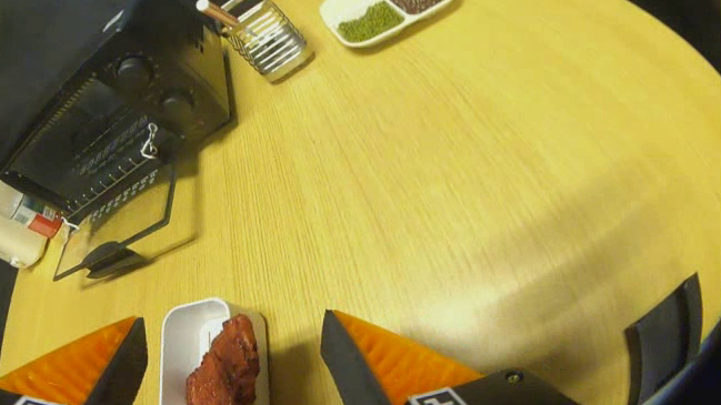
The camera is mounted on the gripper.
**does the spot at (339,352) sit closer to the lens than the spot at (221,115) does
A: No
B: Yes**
B

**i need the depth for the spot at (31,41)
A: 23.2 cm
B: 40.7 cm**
B

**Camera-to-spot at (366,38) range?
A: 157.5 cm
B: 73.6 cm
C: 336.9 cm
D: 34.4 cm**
D

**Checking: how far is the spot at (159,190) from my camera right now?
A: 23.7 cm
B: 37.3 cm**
B

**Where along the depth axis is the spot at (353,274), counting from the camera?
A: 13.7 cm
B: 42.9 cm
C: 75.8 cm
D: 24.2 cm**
D

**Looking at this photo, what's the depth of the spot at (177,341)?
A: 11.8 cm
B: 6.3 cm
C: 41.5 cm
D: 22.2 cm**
D

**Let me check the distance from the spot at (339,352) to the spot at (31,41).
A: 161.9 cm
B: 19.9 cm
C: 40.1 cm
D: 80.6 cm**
D

